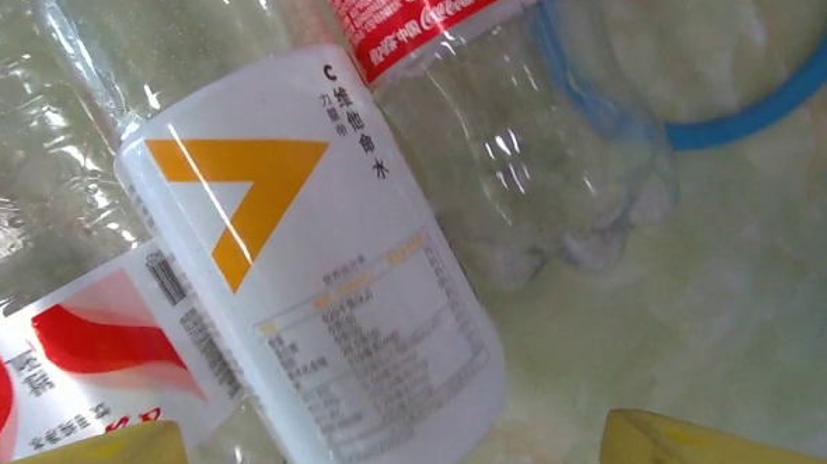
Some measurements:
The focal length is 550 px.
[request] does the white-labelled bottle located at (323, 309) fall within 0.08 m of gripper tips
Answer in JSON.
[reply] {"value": true}
